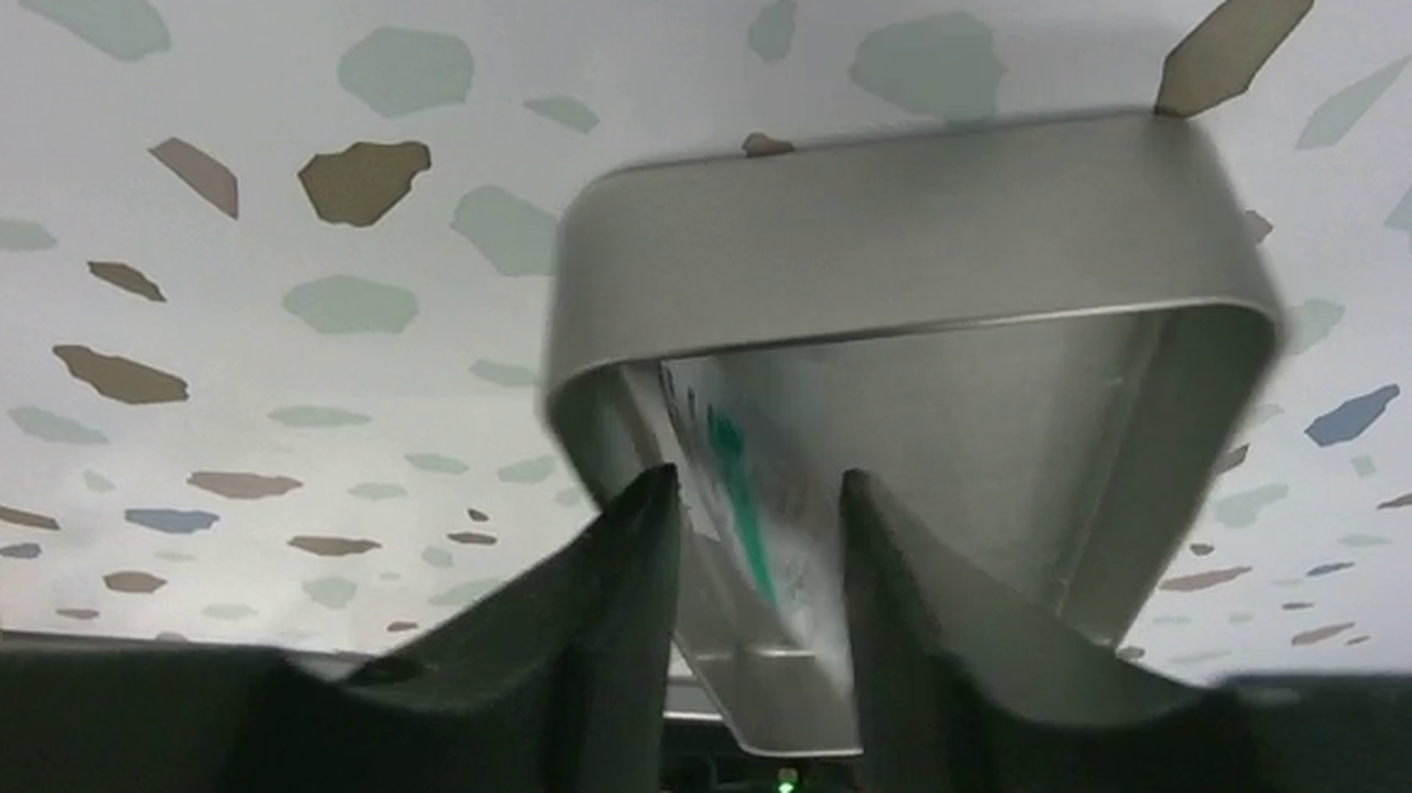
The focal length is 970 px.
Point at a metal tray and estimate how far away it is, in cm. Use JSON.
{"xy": [1070, 341], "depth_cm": 14.7}
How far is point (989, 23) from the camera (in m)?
0.105
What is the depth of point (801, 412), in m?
0.160
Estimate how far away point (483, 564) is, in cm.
22.6
